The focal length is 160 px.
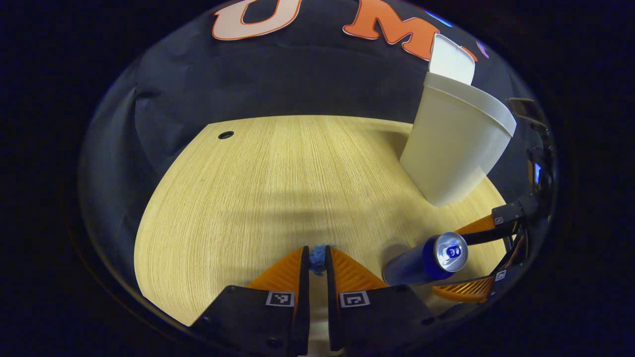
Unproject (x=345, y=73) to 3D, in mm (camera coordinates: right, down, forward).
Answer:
(95, -427, 432)

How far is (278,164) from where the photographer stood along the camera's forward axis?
36.0 cm

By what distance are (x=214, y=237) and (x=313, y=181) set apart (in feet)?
0.756

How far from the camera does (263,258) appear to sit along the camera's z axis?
203 mm

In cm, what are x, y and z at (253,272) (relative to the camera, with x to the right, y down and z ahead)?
(-9.4, 15.3, 18.2)

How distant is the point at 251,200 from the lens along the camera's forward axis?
28.1cm

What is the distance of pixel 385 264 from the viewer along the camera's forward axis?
201 millimetres

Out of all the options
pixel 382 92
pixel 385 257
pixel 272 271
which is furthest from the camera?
pixel 382 92

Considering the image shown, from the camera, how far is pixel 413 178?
1.096 feet

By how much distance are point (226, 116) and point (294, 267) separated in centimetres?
63.9

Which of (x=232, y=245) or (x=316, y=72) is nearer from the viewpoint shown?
(x=232, y=245)

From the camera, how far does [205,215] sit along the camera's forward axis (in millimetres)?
242

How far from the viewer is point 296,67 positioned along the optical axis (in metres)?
0.399

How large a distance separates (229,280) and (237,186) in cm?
21.1

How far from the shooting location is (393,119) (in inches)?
22.98

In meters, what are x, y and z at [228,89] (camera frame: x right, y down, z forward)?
(-0.319, -0.371, 0.415)

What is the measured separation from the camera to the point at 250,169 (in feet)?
1.125

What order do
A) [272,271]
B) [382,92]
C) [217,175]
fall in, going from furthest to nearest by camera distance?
[382,92] > [217,175] > [272,271]

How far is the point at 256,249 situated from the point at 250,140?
0.358m

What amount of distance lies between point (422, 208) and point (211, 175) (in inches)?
19.39

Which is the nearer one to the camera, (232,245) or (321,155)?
(232,245)

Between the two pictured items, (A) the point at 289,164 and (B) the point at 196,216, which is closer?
(B) the point at 196,216

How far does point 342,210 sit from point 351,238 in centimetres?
6.1
